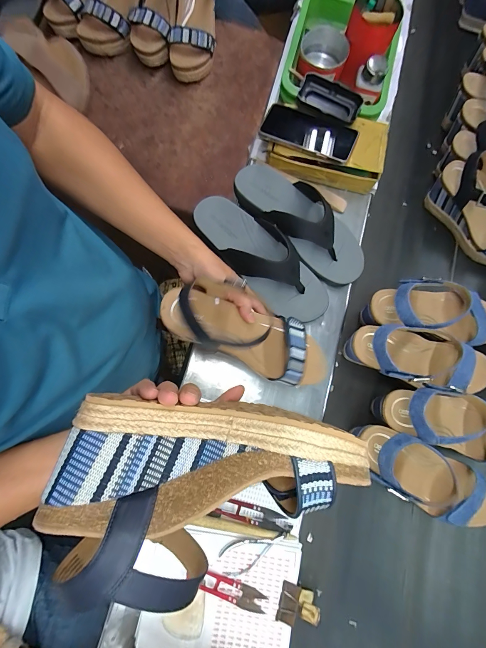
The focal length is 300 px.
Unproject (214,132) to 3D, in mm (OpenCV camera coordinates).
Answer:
(-62, -408, 634)

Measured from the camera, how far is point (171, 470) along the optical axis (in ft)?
0.72

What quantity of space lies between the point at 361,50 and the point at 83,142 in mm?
548

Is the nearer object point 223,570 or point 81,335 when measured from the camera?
point 81,335

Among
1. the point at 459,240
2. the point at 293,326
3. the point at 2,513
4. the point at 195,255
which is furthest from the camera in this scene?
the point at 459,240

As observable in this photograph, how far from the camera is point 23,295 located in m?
0.22

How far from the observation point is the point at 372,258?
611 mm

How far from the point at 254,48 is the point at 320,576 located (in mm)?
1053

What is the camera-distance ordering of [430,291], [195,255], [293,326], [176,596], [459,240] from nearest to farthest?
[176,596] → [195,255] → [293,326] → [430,291] → [459,240]

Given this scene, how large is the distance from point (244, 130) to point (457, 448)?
71.1 centimetres

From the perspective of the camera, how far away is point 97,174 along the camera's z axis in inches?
12.88

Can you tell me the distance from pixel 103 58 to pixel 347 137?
1.917ft

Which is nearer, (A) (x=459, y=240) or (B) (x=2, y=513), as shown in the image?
(B) (x=2, y=513)

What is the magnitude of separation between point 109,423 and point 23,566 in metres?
0.56

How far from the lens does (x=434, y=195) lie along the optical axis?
0.55 meters

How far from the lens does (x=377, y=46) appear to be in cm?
52.5

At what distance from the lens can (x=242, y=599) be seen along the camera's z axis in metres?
0.42

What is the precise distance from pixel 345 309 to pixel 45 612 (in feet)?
2.41

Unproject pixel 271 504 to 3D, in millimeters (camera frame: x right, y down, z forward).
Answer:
(44, 279, 460)

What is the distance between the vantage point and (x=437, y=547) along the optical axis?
476 mm

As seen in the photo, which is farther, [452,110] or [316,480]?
[452,110]

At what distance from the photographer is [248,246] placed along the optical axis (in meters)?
0.51

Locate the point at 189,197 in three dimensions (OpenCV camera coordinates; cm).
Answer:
(-11.3, -26.5, 62.4)
